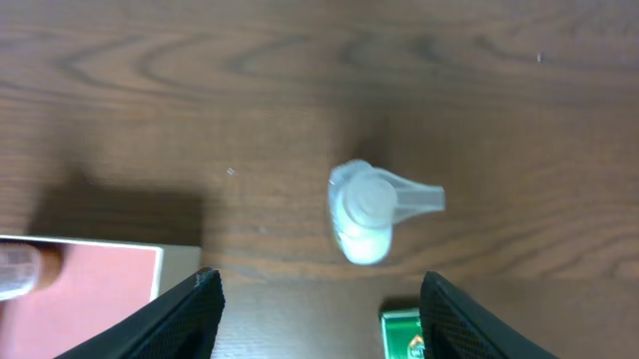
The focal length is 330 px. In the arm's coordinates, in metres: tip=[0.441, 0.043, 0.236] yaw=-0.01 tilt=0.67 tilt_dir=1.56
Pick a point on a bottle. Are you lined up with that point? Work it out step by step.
Bottle: pixel (30, 263)
Going straight down, the gripper lands at: (316, 269)
Gap right in the image: about -0.264 m
Gap up in the image: about 0.003 m
Image right, in the arm's axes = (cos(yaw), sin(yaw)) = (cos(-0.01), sin(-0.01)) = (1.000, -0.010)
Image up, in the arm's axes = (-sin(yaw), cos(yaw)) = (0.010, 1.000)
Move = gap right * image right + gap up * image up = -0.264 * (1.000, -0.010) + 0.003 * (0.010, 1.000) = (-0.264, 0.006) m
New position = tip + move = (0.441, 0.043) + (-0.264, 0.006) = (0.177, 0.049) m
Distance to move = sqrt((-0.264)^2 + 0.006^2) = 0.264 m
Lined up (within 0.02 m)? 0.264 >= 0.02, so no
